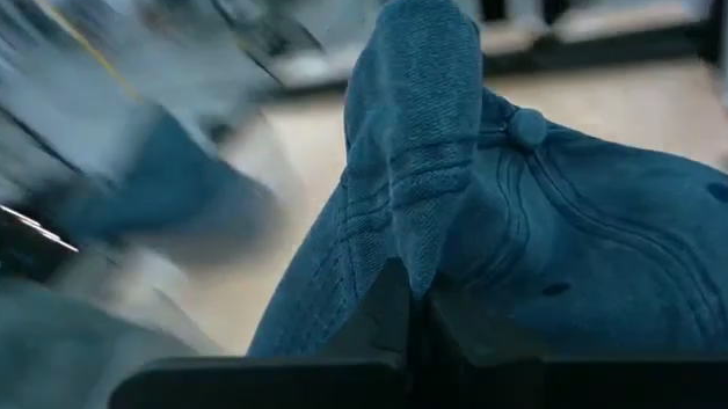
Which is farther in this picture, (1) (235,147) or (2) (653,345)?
(1) (235,147)

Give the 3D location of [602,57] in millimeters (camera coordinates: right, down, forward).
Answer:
(322, -199, 499)

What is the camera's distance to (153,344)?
0.36 metres

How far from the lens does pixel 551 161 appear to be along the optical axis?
0.14 meters

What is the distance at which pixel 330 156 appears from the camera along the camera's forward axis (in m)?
0.54

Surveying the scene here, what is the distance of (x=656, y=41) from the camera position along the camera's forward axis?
0.49 meters

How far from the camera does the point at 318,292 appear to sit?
0.395 feet

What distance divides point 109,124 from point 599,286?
365.4 cm

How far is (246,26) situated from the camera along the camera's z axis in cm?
250.1

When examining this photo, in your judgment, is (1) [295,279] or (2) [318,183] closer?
(1) [295,279]

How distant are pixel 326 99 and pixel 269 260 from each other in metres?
0.34

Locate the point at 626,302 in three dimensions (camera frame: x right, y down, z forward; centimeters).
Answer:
(8.3, 3.1, 11.7)

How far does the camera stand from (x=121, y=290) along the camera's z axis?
47.9 cm

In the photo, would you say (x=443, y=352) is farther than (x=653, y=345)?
No

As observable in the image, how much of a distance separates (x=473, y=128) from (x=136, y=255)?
54.4cm

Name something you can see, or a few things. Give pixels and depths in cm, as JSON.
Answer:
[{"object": "hat", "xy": [394, 214], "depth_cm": 10.1}]

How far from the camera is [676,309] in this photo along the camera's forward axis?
114 millimetres

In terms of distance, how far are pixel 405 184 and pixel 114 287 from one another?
1.721 feet
